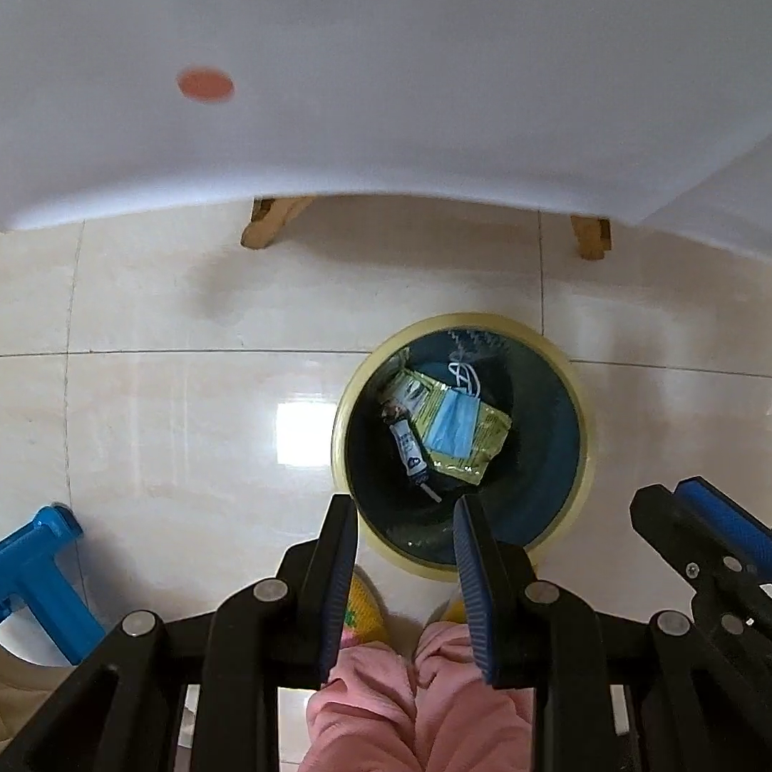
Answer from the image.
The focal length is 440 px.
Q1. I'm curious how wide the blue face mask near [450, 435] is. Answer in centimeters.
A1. 5.7 centimeters

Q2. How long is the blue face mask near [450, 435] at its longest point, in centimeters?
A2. 8.3 centimeters

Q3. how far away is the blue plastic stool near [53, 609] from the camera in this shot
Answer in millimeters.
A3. 459 millimeters

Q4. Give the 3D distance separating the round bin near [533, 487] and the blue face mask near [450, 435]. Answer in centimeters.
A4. 14.2 centimeters

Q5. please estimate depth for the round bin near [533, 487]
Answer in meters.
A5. 0.466 meters

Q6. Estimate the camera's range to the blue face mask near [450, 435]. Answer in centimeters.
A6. 56.9 centimeters

